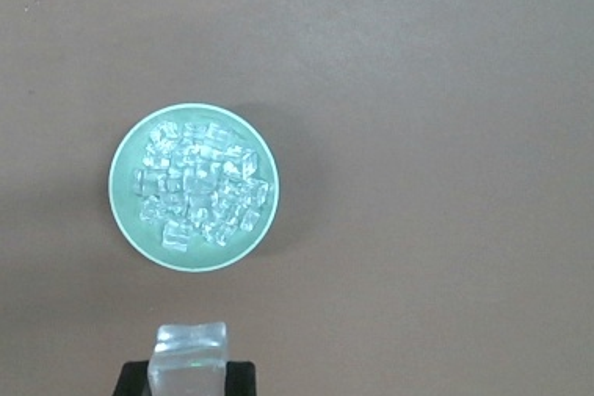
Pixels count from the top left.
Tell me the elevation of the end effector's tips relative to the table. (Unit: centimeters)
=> about 37.0cm
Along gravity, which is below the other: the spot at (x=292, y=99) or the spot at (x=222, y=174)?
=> the spot at (x=292, y=99)
